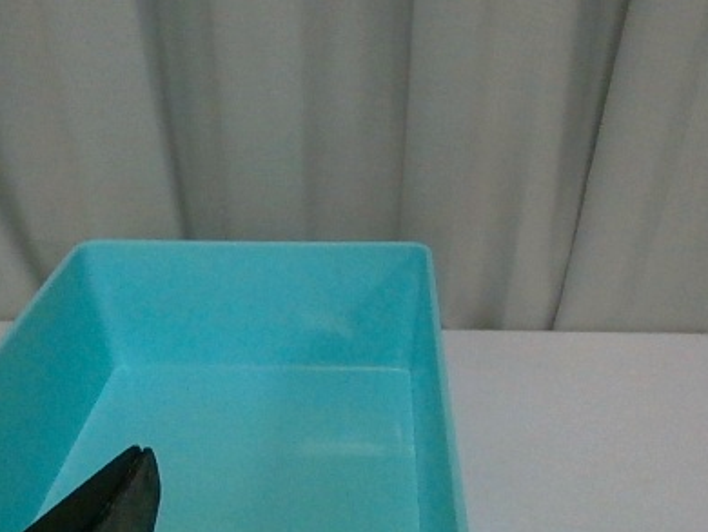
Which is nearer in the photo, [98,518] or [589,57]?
[98,518]

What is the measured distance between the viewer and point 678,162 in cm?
48.5

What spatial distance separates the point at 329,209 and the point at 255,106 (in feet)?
0.304

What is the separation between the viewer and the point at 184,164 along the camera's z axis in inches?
20.47

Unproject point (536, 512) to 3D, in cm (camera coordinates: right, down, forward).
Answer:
(10.7, 14.4, 41.4)

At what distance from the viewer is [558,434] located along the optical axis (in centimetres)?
47.3

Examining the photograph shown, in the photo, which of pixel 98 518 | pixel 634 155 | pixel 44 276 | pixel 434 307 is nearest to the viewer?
pixel 98 518

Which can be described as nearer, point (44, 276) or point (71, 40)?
point (71, 40)

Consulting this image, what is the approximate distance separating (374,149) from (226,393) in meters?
0.199

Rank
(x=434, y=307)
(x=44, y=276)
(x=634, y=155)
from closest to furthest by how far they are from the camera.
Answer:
1. (x=434, y=307)
2. (x=634, y=155)
3. (x=44, y=276)

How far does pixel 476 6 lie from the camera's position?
0.443 metres

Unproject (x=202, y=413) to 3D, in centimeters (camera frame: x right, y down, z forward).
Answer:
(-10.2, 10.0, 48.8)

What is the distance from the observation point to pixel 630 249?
529 mm

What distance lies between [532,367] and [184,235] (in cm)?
27.8

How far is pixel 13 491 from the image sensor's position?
389 millimetres

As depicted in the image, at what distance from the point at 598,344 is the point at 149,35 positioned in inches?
15.58

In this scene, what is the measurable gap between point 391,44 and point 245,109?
10.4 centimetres

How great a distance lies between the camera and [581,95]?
47.7cm

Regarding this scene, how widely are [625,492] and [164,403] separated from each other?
0.305 metres

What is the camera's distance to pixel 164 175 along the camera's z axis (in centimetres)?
50.8

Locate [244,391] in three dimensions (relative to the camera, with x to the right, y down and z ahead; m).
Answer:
(-0.077, 0.088, 0.510)

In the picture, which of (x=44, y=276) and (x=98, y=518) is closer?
(x=98, y=518)

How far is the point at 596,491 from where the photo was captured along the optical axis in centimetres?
42.9
